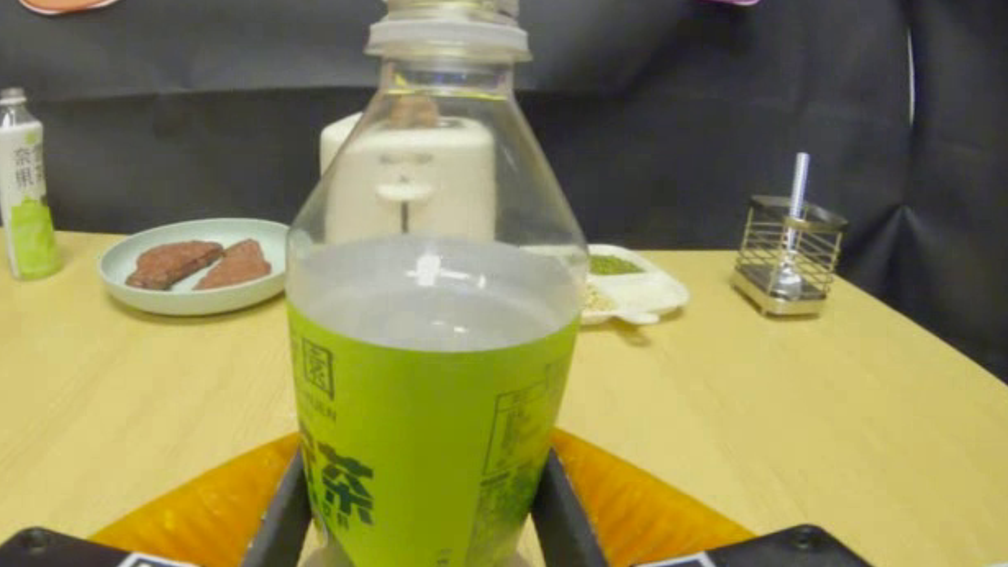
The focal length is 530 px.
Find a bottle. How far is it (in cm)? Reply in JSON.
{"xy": [433, 254], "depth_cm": 9.6}
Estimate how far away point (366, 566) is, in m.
0.110
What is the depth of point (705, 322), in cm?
42.5
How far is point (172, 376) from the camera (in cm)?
30.7
